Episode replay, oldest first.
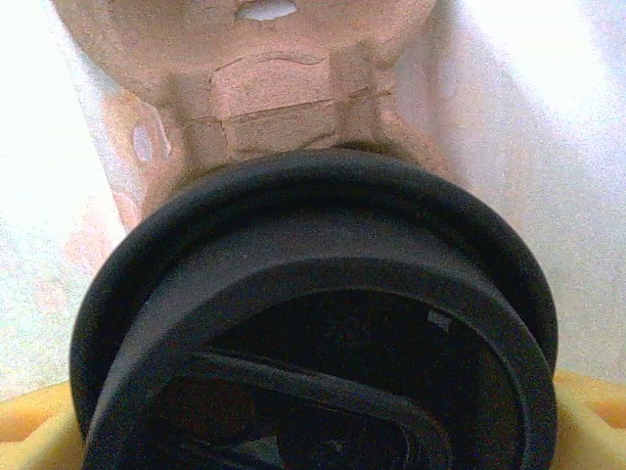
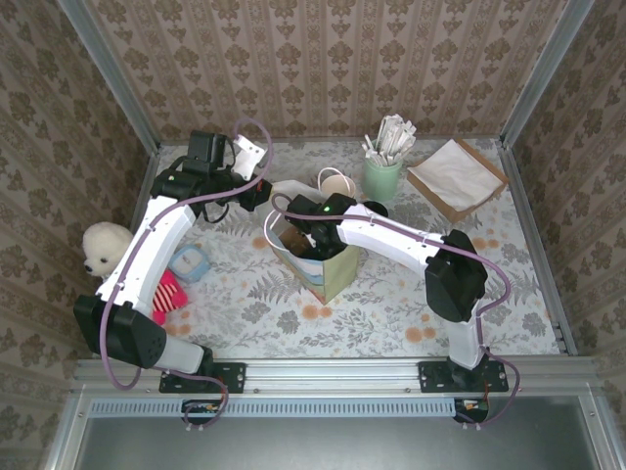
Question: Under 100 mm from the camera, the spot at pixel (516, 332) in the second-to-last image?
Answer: Yep.

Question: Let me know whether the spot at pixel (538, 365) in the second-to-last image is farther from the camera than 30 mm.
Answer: Yep.

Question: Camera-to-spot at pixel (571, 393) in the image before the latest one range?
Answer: Around 72 mm.

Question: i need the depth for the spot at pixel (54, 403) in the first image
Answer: Around 71 mm.

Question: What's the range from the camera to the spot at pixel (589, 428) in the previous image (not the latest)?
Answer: Around 61 mm.

